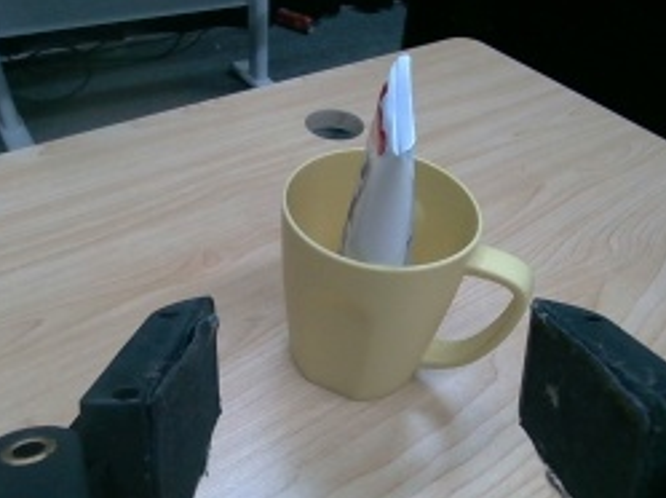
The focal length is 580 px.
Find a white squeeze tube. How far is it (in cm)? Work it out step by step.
Location: (381, 218)
Edge pixels: (373, 260), (407, 57)
Apparent size = √((407 - 373)² + (260 - 57)²) = 206 px
True size ≈ 7.5 cm
Depth = focal length × true size / apparent size = 580 × 7.5 / 206 = 21.1 cm
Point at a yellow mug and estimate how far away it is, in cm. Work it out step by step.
Location: (365, 309)
Edge pixels: (284, 274), (530, 274)
Apparent size = 530 - 284 = 246 px
True size ≈ 10.6 cm
Depth = focal length × true size / apparent size = 580 × 10.6 / 246 = 25.0 cm
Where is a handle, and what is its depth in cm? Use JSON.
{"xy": [493, 266], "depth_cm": 24.4}
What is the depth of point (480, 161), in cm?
46.8
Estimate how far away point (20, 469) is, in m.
0.063
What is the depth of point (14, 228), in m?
0.372
